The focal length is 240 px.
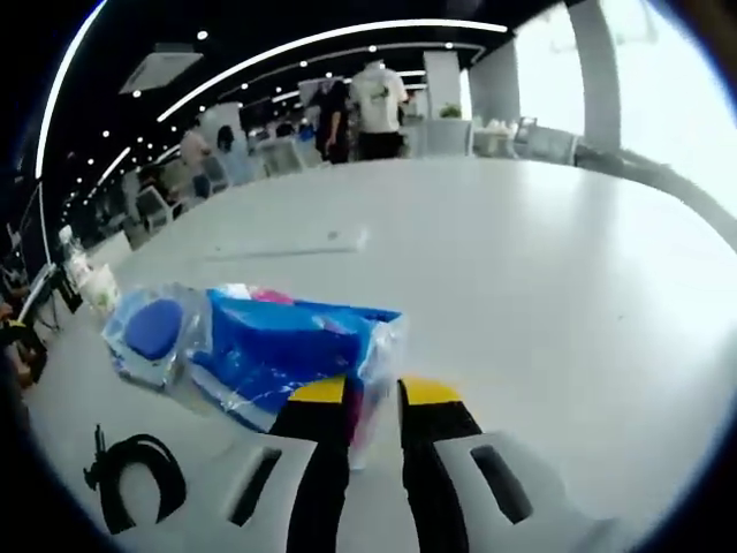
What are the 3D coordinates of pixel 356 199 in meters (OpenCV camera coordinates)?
(-0.030, -0.127, 0.416)

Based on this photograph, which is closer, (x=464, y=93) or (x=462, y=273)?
(x=462, y=273)

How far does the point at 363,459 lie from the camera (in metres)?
0.09

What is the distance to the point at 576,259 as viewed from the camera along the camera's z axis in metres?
0.19

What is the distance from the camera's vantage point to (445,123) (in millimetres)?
1548

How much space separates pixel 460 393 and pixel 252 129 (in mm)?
3608

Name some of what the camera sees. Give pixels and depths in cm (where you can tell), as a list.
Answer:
- blue packet (288,351): 12.0 cm
- black cable coil (129,478)
- clear pouch (153,331)
- table (553,277): 18.0 cm

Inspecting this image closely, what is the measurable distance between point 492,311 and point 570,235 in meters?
0.20

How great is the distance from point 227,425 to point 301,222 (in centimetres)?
30.6

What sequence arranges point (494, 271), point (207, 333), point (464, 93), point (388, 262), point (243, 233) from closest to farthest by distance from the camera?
point (207, 333) < point (494, 271) < point (388, 262) < point (243, 233) < point (464, 93)

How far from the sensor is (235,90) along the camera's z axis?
3660mm

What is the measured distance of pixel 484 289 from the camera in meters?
0.18

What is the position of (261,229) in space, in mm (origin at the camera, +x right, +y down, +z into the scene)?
(-182, -69, 368)

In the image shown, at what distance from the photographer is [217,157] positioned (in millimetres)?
1942

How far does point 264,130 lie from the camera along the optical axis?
2638mm

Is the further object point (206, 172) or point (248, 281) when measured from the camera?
point (206, 172)

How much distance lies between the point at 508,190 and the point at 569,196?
0.15 metres

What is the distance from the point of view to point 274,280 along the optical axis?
23.6cm
